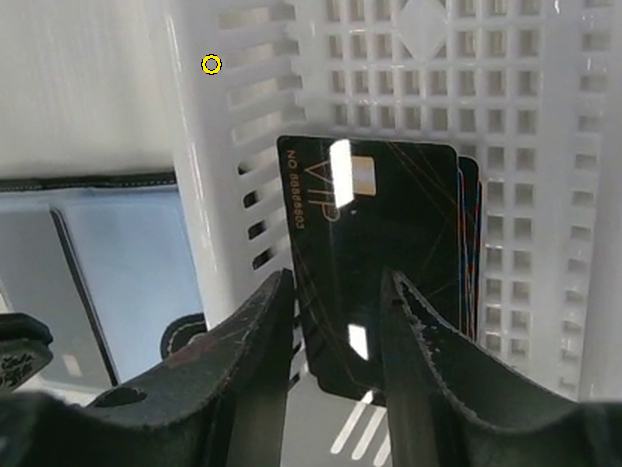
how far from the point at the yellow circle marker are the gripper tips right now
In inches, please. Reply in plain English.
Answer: Measured at the fingertips, my distance to the point at the yellow circle marker is 2.6 inches.
